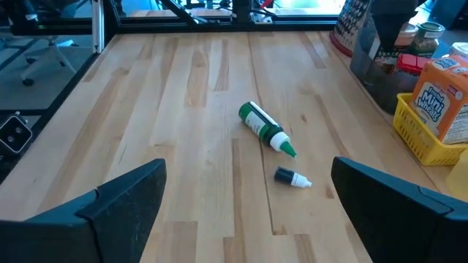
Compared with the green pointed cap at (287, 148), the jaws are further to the left in the image.
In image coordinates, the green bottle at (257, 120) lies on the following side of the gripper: right.
